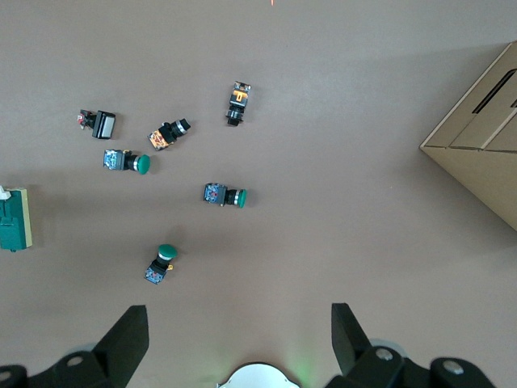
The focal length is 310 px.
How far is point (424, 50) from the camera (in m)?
0.572
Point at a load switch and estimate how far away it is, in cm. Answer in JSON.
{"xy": [15, 221], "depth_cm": 60.4}
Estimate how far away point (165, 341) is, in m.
0.691
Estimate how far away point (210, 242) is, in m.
0.646
